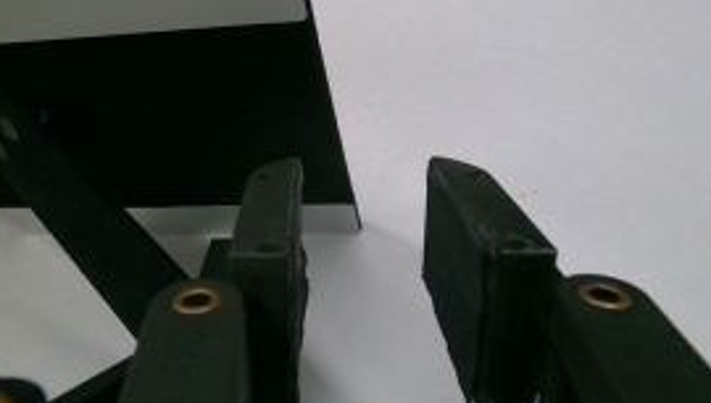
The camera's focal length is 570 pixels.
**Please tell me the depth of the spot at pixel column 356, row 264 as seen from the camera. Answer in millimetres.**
238

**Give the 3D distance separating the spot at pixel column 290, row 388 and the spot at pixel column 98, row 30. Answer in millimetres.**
105

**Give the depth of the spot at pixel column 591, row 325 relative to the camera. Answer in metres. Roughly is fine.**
0.07

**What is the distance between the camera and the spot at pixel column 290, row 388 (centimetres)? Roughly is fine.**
8

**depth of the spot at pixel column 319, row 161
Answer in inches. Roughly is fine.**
8

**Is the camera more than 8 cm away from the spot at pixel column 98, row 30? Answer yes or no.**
yes

